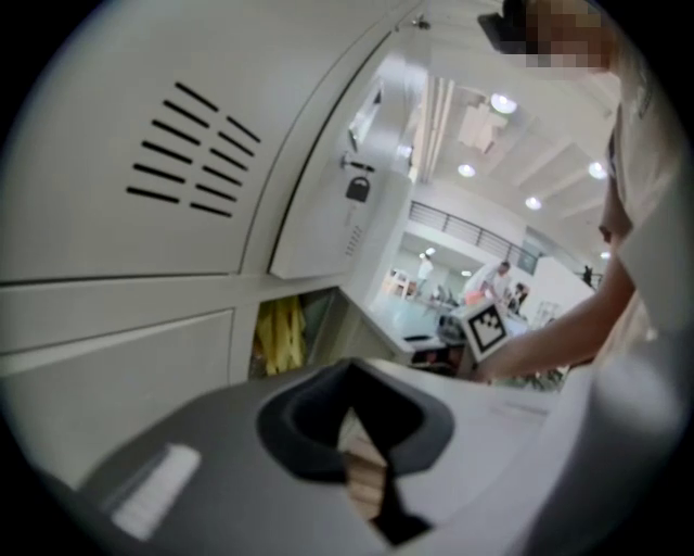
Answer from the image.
1. Estimate depth: the point at <338, 366>. Report lengths in cm. A rough figure will do. Tell me briefly.
Around 10 centimetres.
2. What's the depth of the point at <488, 349> in this frame (cm)? A rough figure will do. Tell me briefly.
16 centimetres or so.
3. Checking: how far is the point at <339, 215> from my camera right now (cm)? A rough figure will do. Tell me briefly.
22 centimetres.
4. Report the point-to-point distance between the point at <488, 349> and the point at <454, 167>. Report lengths in cm. A rough figure will do. Tell me briefly.
Close to 666 centimetres.
